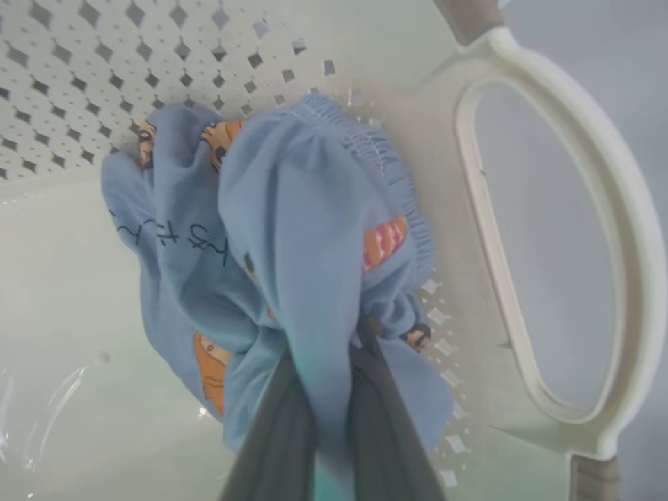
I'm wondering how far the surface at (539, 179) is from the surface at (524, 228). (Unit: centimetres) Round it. Approx. 6 centimetres
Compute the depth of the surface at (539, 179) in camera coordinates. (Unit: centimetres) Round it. Approx. 34 centimetres
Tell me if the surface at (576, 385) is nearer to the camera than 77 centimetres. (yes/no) Yes
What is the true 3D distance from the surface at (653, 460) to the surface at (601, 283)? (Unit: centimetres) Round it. Approx. 21 centimetres
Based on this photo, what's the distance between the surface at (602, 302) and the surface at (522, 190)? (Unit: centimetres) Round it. Approx. 15 centimetres
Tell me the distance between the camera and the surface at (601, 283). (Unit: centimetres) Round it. Approx. 35 centimetres
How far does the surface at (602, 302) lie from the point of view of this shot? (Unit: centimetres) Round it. Approx. 35 centimetres
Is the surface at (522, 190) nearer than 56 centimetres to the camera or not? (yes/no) Yes
